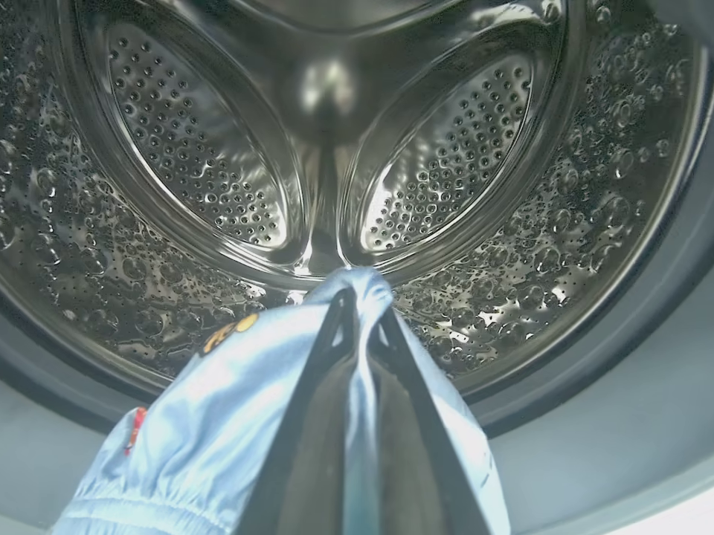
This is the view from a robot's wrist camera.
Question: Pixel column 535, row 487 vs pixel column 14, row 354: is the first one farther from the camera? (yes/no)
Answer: No.

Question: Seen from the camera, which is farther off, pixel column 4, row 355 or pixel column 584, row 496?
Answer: pixel column 4, row 355

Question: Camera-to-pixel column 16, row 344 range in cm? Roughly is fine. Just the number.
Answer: 20

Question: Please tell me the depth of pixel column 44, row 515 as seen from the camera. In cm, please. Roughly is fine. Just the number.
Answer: 16

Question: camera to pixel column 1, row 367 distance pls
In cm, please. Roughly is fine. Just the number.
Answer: 18

